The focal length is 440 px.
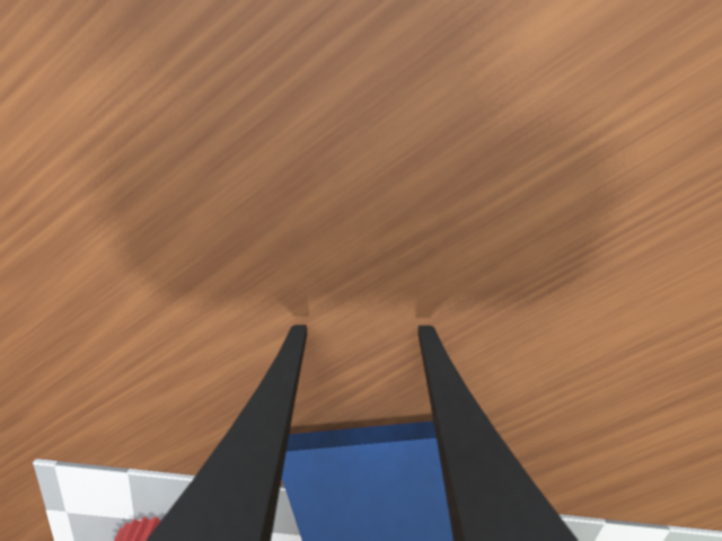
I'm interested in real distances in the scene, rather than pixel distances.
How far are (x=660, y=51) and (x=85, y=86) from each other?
155 millimetres

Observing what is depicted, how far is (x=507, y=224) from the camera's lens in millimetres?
137

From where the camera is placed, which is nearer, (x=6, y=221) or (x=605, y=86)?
(x=605, y=86)

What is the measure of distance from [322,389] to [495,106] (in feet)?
0.38

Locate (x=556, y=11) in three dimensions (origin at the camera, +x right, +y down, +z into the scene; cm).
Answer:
(5.0, -6.6, 11.2)

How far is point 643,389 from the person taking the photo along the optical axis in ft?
0.54

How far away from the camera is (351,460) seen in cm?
17.0

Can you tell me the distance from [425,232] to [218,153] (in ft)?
0.22

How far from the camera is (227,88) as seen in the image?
121mm

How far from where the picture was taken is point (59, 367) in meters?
0.17

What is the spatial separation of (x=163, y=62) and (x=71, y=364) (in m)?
0.12

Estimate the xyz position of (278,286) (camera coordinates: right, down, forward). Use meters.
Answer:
(-0.028, 0.006, 0.148)

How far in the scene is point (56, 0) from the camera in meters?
0.11

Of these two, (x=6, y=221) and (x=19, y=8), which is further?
(x=6, y=221)

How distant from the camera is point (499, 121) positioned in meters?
0.12

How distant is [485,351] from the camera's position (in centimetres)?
15.9

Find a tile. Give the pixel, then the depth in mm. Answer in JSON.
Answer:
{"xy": [368, 484], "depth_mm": 176}

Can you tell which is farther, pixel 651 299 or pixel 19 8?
pixel 651 299
